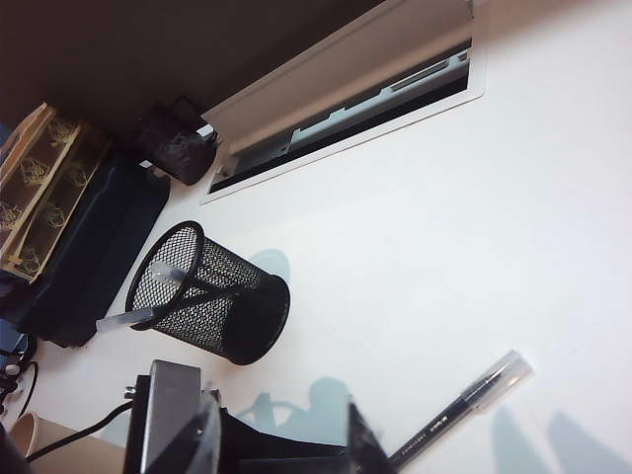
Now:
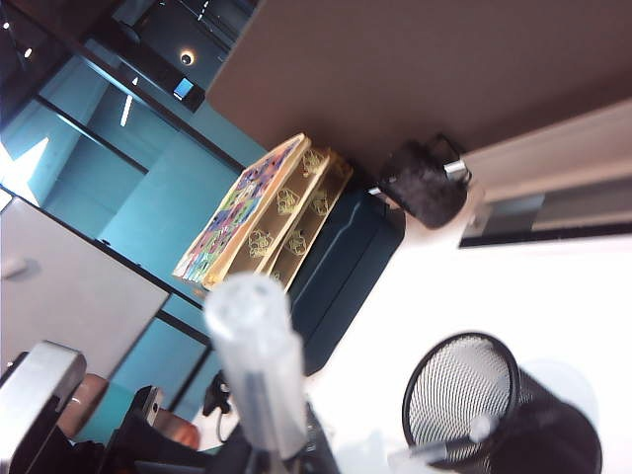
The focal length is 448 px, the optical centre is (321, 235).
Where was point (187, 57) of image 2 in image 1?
out of view
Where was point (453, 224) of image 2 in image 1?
[206, 176]
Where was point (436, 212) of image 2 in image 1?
[191, 169]
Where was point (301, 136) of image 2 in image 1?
[44, 105]
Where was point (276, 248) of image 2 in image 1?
[26, 221]
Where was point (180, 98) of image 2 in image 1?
out of view
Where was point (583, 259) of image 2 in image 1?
[287, 175]
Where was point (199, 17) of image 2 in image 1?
out of view
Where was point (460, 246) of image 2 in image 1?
[210, 191]
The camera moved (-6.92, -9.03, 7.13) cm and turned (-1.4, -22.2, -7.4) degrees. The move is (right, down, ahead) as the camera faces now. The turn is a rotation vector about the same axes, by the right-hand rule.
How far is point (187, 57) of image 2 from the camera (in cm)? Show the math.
Match in image 1: out of view, so can't triangulate
Depth by eye ~ 466.4 cm
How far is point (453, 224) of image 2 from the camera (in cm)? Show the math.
Match in image 1: (206, 176)
Lens distortion: small
Corrected for the turn = (206, 176) rotated by (1.4, 22.2, 7.4) degrees = (391, 163)
Shift in x = 391 - 453 = -62 px
Pixels from centre = 391 - 321 = 70 px
Depth = (focal length * move right - pixels from centre * move ahead) / shift = (448 * (-6.92) - 70 * 7.13) / (-62) = (-3100.16 - 499.1) / (-62) = -3599.26 / (-62) = 58.1 cm
